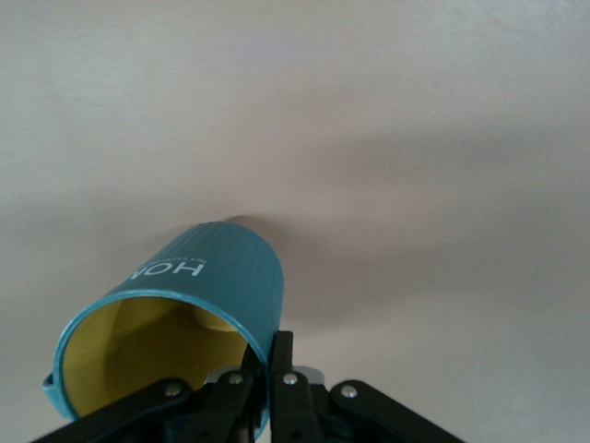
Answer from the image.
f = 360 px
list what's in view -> blue cup with yellow inside, black gripper fingers, pale surface
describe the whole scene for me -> A blue cup with a yellow interior and white lettering lies tilted with its open end toward the camera. Black gripper fingers with visible screws straddle its rim at the bottom of the frame. The background is a plain pale surface with soft shadows.
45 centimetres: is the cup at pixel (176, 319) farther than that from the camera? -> No.
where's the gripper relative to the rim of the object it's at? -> one finger inside, one outside
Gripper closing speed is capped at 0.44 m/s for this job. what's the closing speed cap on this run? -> The closing speed is capped at 0.44 m/s.
